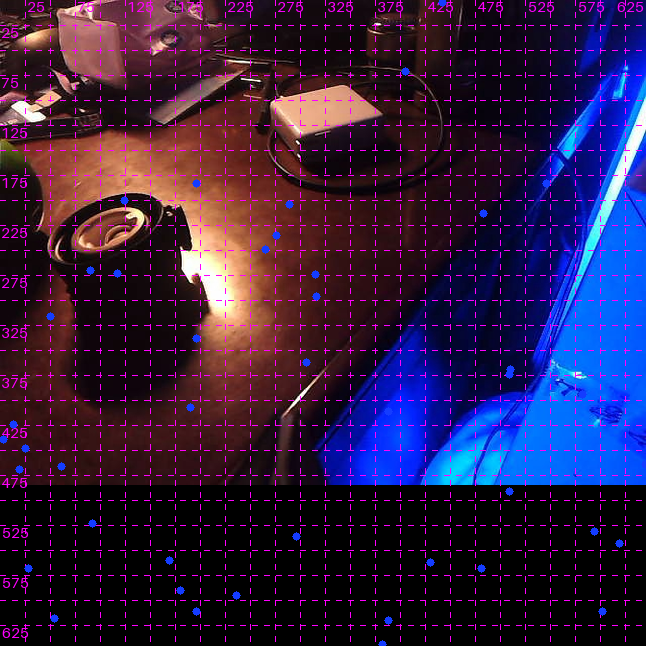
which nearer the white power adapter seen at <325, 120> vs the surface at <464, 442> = the white power adapter seen at <325, 120>
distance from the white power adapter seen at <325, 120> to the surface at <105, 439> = 0.27 metres
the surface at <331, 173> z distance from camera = 0.37 metres
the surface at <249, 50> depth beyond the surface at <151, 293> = 0.37 metres
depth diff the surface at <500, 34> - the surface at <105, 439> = 0.21 metres
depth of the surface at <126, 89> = 0.48 metres
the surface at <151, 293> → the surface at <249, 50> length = 0.47 metres
